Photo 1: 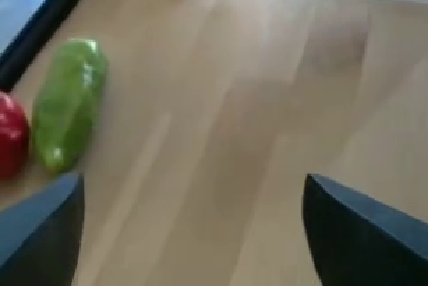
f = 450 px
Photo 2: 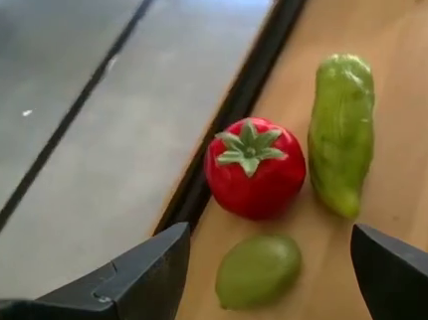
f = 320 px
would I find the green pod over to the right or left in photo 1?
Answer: left
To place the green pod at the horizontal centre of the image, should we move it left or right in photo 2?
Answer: left
